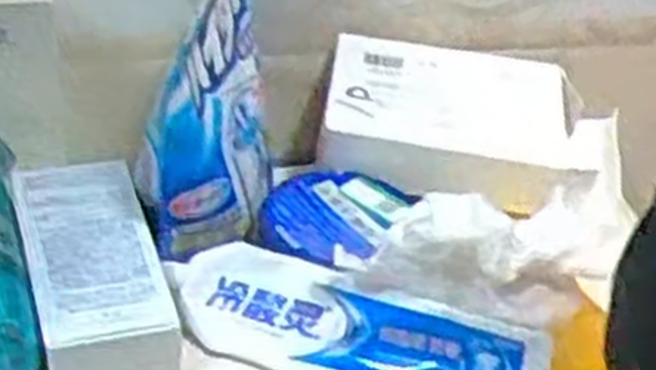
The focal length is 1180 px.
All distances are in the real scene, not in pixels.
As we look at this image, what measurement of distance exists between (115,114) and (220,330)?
14.2cm

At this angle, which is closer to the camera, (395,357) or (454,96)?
(395,357)

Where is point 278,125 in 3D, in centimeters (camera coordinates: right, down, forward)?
(-2.5, -3.1, 60.3)

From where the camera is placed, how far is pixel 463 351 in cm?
45.8

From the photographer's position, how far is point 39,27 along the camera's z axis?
0.53 metres

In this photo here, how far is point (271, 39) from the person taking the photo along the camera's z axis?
1.876 feet

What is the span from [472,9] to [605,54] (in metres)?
0.08

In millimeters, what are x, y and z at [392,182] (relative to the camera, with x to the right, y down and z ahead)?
(29, -1, 532)

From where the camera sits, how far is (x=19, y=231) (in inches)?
18.56

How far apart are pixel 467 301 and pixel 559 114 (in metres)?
0.15

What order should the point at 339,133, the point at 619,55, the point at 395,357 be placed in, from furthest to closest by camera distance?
the point at 619,55 → the point at 339,133 → the point at 395,357

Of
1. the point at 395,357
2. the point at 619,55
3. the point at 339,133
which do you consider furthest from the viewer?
the point at 619,55

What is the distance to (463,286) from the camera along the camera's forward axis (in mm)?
457

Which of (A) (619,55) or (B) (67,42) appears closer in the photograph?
(B) (67,42)

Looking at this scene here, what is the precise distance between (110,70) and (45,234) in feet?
0.35

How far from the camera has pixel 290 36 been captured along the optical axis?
57.3cm

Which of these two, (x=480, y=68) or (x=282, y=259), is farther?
(x=480, y=68)

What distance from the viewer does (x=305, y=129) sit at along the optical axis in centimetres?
61.0

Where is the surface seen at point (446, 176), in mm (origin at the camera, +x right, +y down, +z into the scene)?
(53, -4, 530)

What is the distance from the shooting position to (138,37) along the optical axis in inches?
21.80

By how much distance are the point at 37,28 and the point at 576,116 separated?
25.6 centimetres

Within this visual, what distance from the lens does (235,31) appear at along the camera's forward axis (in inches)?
20.91

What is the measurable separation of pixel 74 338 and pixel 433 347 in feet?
0.45
